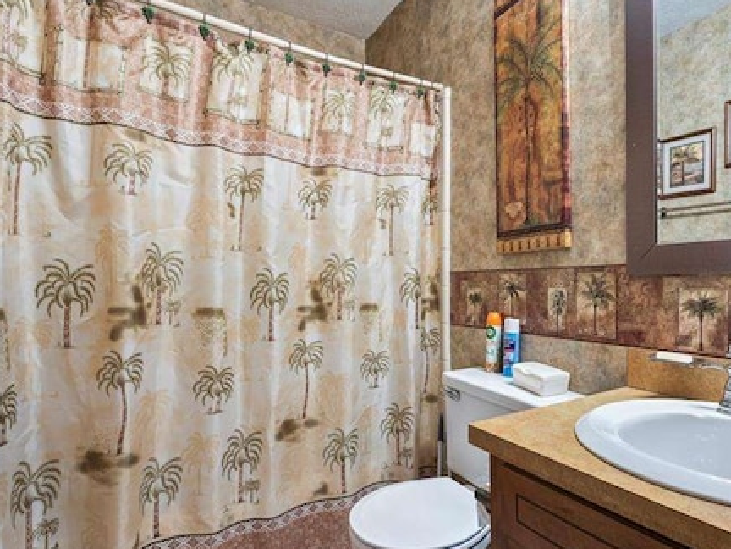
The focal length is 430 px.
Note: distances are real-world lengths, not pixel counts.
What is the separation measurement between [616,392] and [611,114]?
0.77 m

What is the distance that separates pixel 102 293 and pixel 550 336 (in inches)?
54.8

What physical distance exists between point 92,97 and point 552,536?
163 centimetres

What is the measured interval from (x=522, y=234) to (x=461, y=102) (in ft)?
2.28

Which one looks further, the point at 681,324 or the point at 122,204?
the point at 122,204

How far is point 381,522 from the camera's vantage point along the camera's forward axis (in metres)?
1.17

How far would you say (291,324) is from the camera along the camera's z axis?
5.27 feet

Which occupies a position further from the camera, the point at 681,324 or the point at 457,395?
the point at 457,395

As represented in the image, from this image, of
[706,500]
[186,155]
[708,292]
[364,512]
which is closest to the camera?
[706,500]

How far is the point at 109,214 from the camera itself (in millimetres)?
1392

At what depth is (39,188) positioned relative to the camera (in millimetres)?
1343

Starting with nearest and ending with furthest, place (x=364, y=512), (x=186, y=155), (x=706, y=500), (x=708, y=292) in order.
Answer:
1. (x=706, y=500)
2. (x=708, y=292)
3. (x=364, y=512)
4. (x=186, y=155)

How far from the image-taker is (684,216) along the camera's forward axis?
96 centimetres

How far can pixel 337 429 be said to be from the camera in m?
1.66

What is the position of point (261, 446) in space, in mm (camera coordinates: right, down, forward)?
(-358, 616, 1557)

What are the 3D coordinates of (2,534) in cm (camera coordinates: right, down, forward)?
(-97, 71, 126)

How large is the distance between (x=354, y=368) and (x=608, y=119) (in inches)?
47.8

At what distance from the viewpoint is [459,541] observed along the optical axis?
1.06 meters

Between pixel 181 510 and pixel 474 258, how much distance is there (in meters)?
1.36

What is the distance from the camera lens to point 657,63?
1.02 m

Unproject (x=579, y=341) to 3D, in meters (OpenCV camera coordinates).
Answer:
(0.65, 0.20, 1.21)

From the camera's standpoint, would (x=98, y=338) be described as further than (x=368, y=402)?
No

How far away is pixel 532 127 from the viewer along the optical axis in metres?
1.39
